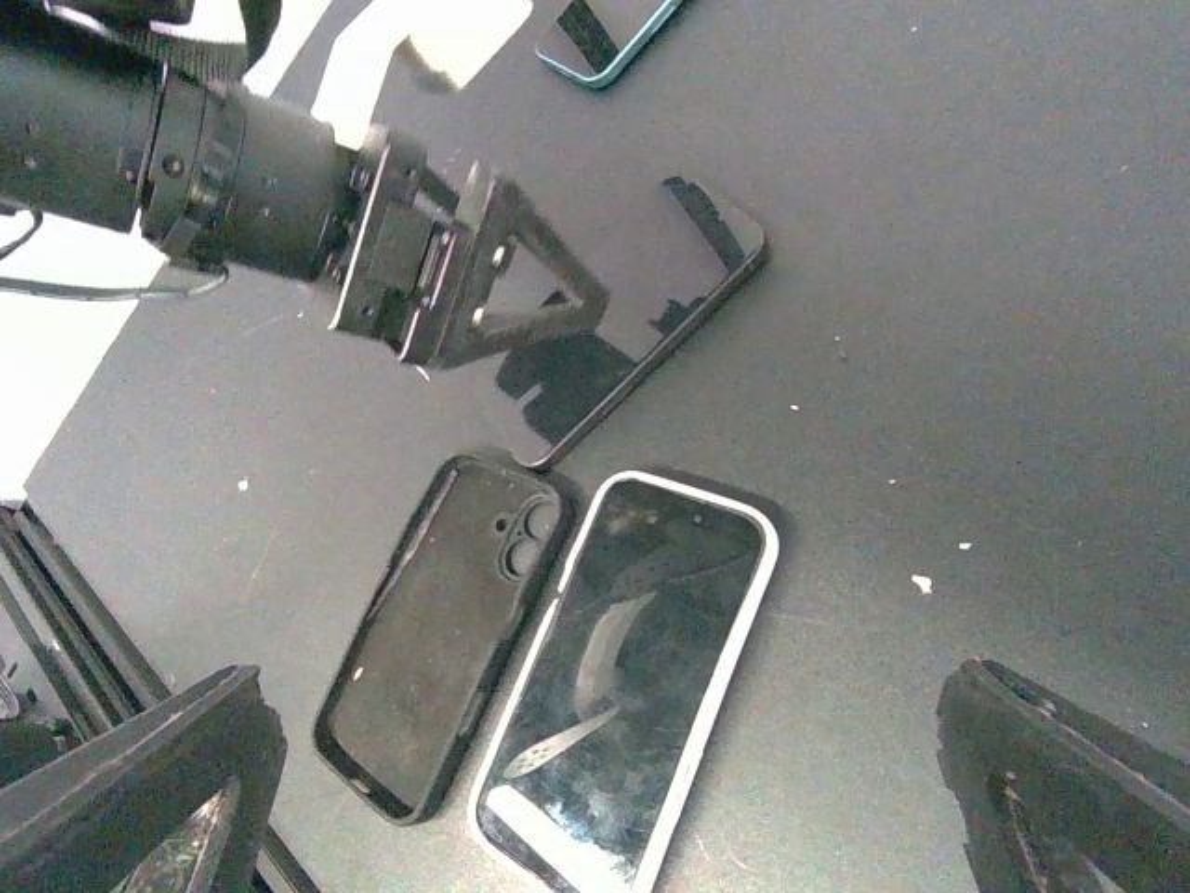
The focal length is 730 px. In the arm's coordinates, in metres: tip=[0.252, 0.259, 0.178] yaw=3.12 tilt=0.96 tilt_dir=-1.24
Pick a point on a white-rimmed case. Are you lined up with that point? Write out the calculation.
White-rimmed case: pixel (623, 678)
Spot straight below the gripper: (836, 746)
Error right in the image ≈ -0.075 m
Error up in the image ≈ 0.025 m
Image right, in the arm's axes = (cos(yaw), sin(yaw)) = (cos(3.12), sin(3.12)) = (-1.000, 0.022)
Image up, in the arm's axes = (-sin(yaw), cos(yaw)) = (-0.022, -1.000)
Move = error right · image right + error up · image up = -0.075 · (-1.000, 0.022) + 0.025 · (-0.022, -1.000) = (0.074, -0.027) m
New position = tip + move = (0.252, 0.259) + (0.074, -0.027) = (0.326, 0.232) m
Length of the move = √(0.074² + (-0.027)²) = 0.079 m
Lined up (within 0.02 m)? 0.079 ≥ 0.02, so no
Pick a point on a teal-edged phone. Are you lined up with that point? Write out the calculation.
Teal-edged phone: pixel (607, 36)
Spot straight below the gripper: (836, 746)
Error right in the image ≈ -0.074 m
Error up in the image ≈ 0.371 m
Image right, in the arm's axes = (cos(yaw), sin(yaw)) = (cos(3.12), sin(3.12)) = (-1.000, 0.022)
Image up, in the arm's axes = (-sin(yaw), cos(yaw)) = (-0.022, -1.000)
Move = error right · image right + error up · image up = -0.074 · (-1.000, 0.022) + 0.371 · (-0.022, -1.000) = (0.066, -0.373) m
New position = tip + move = (0.252, 0.259) + (0.066, -0.373) = (0.318, -0.114) m
Length of the move = √(0.066² + (-0.373)²) = 0.379 m
Lined up (within 0.02 m)? 0.379 ≥ 0.02, so no
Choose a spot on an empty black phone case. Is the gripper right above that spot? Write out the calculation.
Empty black phone case: pixel (447, 633)
Spot straight below the gripper: (836, 746)
Error right in the image ≈ -0.161 m
Error up in the image ≈ 0.049 m
Image right, in the arm's axes = (cos(yaw), sin(yaw)) = (cos(3.12), sin(3.12)) = (-1.000, 0.022)
Image up, in the arm's axes = (-sin(yaw), cos(yaw)) = (-0.022, -1.000)
Move = error right · image right + error up · image up = -0.161 · (-1.000, 0.022) + 0.049 · (-0.022, -1.000) = (0.160, -0.053) m
New position = tip + move = (0.252, 0.259) + (0.160, -0.053) = (0.412, 0.206) m
Length of the move = √(0.160² + (-0.053)²) = 0.169 m
Lined up (within 0.02 m)? 0.169 ≥ 0.02, so no
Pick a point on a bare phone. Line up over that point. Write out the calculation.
Bare phone: pixel (651, 307)
Spot straight below the gripper: (836, 746)
Error right in the image ≈ -0.056 m
Error up in the image ≈ 0.185 m
Image right, in the arm's axes = (cos(yaw), sin(yaw)) = (cos(3.12), sin(3.12)) = (-1.000, 0.022)
Image up, in the arm's axes = (-sin(yaw), cos(yaw)) = (-0.022, -1.000)
Move = error right · image right + error up · image up = -0.056 · (-1.000, 0.022) + 0.185 · (-0.022, -1.000) = (0.052, -0.186) m
New position = tip + move = (0.252, 0.259) + (0.052, -0.186) = (0.304, 0.073) m
Length of the move = √(0.052² + (-0.186)²) = 0.193 m
Already lined up (within 0.02 m)? 0.193 ≥ 0.02, so no
